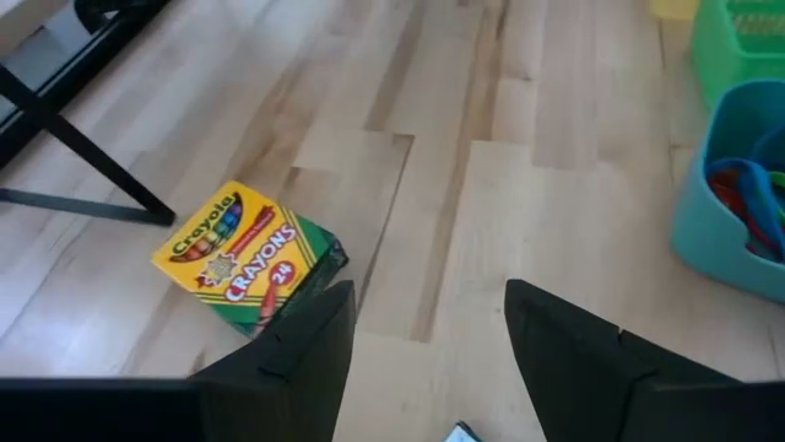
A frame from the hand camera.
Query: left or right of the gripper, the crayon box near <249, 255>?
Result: Left.
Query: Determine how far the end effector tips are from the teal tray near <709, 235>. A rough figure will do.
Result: 7 in.
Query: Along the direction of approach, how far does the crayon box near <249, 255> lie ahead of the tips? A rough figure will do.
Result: 5 in.
